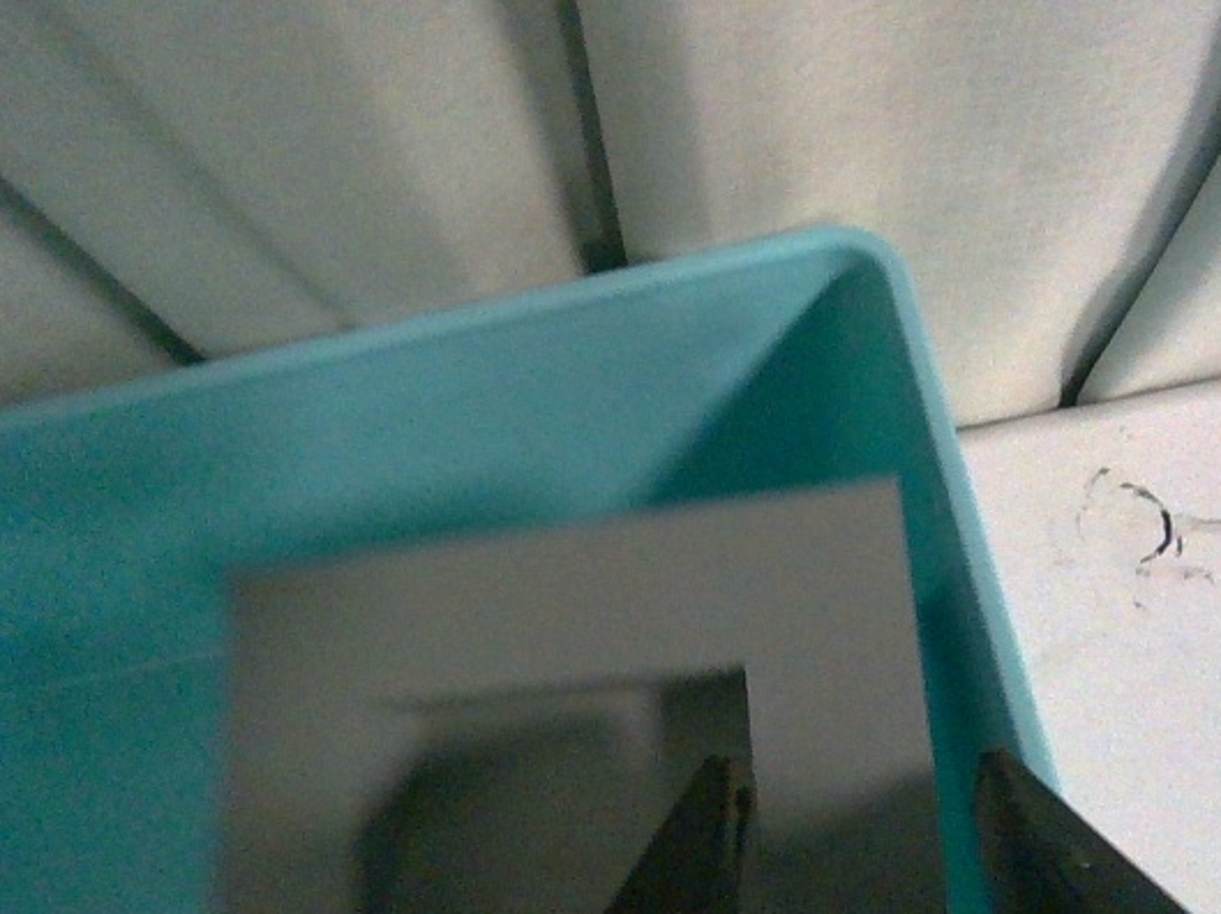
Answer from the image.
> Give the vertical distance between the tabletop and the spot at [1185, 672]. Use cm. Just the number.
0.0
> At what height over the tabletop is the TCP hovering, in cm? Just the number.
13.5
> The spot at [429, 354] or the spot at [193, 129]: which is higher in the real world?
spot at [193, 129]
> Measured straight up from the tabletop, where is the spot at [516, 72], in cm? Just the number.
14.3
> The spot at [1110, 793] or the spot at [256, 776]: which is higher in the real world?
spot at [256, 776]
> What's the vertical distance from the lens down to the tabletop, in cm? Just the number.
23.6
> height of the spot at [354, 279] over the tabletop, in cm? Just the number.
11.5
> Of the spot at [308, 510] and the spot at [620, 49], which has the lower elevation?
spot at [308, 510]
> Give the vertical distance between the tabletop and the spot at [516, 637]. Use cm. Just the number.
14.0
